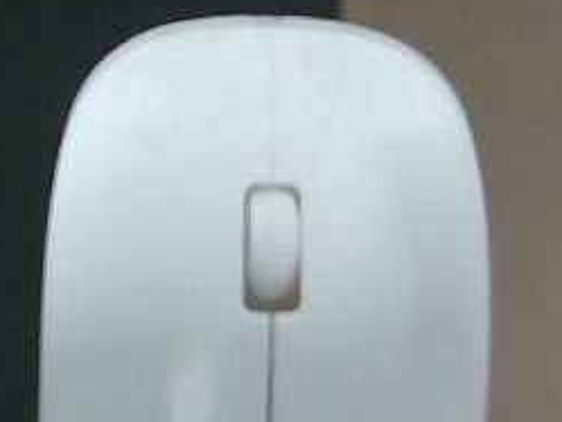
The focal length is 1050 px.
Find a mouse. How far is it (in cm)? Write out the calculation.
Position in the image: (265, 402)
Edges: (41, 336), (486, 336)
Apparent size = 486 - 41 = 445 px
Physical size ~ 5.8 cm
Depth = focal length * physical size / apparent size = 1050 * 5.8 / 445 = 13.7 cm
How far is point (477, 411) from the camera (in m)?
0.14
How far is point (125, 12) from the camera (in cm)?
22.7
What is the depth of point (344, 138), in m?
0.13
